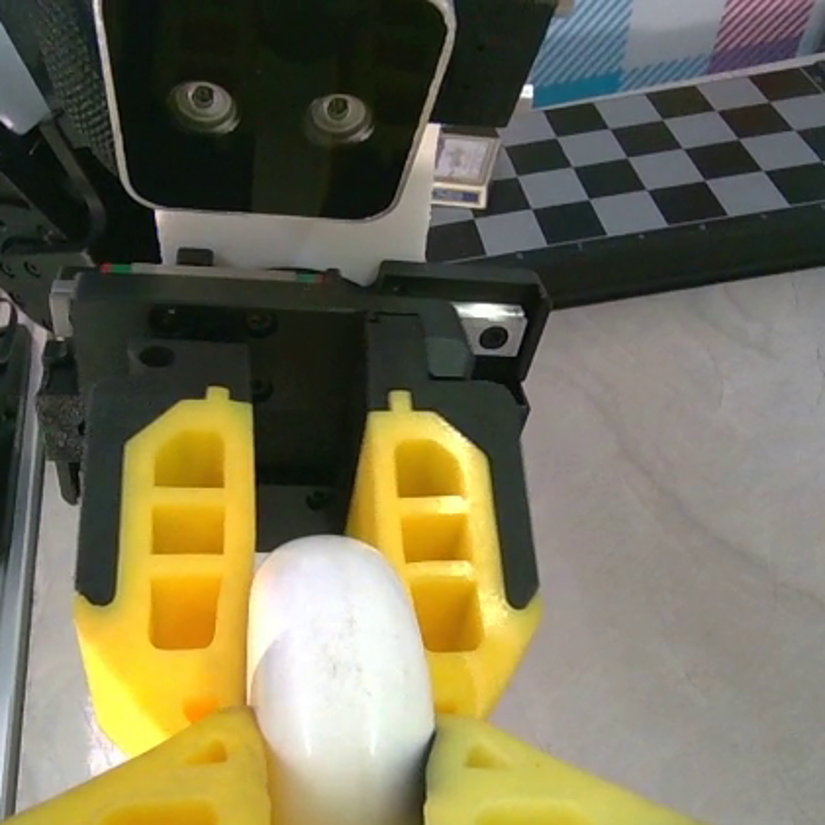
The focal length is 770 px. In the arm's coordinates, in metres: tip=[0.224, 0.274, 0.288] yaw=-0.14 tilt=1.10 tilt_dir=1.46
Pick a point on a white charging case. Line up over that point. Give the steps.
White charging case: at (334, 724)
Where the gripper would land: (346, 763)
Offset right in the image ≈ -0.001 m
Offset up in the image ≈ -0.001 m
Image right, in the arm's axes = (cos(yaw), sin(yaw)) = (cos(-0.14), sin(-0.14)) = (0.990, -0.140)
Image up, in the arm's axes = (-sin(yaw), cos(yaw)) = (0.140, 0.990)
Move = offset right · image right + offset up · image up = -0.001 · (0.990, -0.140) + (-0.001) · (0.140, 0.990) = (-0.001, -0.001) m
New position = tip + move = (0.224, 0.274) + (-0.001, -0.001) = (0.223, 0.273) m
Distance to move = √((-0.001)² + (-0.001)²) = 0.001 m
Lined up before the move (within 0.02 m)? 0.001 < 0.02, so yes
